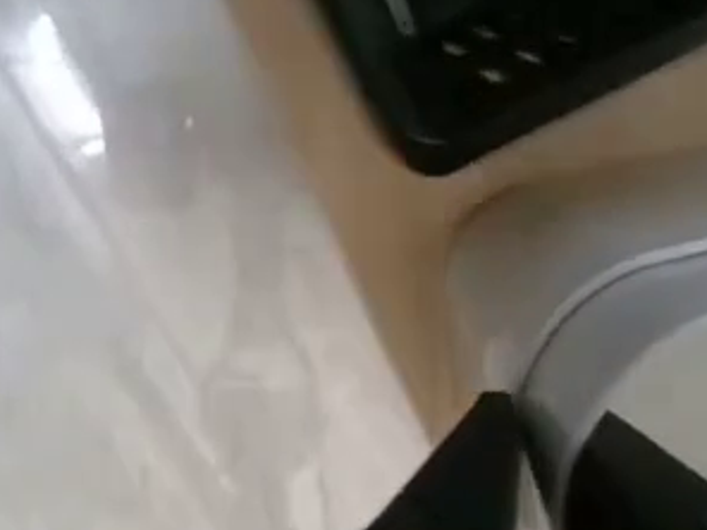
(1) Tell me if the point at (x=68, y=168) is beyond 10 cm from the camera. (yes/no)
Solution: Yes
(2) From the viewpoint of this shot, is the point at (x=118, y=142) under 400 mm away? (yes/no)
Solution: Yes
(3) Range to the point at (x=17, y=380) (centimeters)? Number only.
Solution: 24.3
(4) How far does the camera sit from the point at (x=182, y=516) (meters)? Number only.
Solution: 0.260
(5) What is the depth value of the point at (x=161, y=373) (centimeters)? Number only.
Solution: 24.7
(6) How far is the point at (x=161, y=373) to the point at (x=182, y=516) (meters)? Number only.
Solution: 0.050
